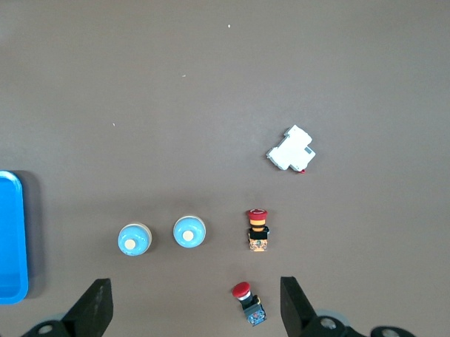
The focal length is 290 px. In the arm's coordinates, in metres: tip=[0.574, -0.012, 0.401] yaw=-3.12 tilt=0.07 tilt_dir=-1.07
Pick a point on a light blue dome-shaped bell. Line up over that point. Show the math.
Light blue dome-shaped bell: pixel (189, 228)
Going straight down, the gripper lands at: (214, 198)
Error right in the picture ≈ -0.047 m
Error up in the picture ≈ -0.053 m
Picture right, in the arm's axes = (cos(yaw), sin(yaw)) = (cos(-3.12), sin(-3.12)) = (-1.000, -0.022)
Picture up, in the arm's axes = (-sin(yaw), cos(yaw)) = (0.022, -1.000)
Move = error right × picture right + error up × picture up = -0.047 × (-1.000, -0.022) + (-0.053) × (0.022, -1.000) = (0.046, 0.054) m
New position = tip + move = (0.574, -0.012) + (0.046, 0.054) = (0.620, 0.042) m
Length of the move = √(0.046² + 0.054²) = 0.071 m
Lined up already (within 0.02 m)? 0.071 ≥ 0.02, so no
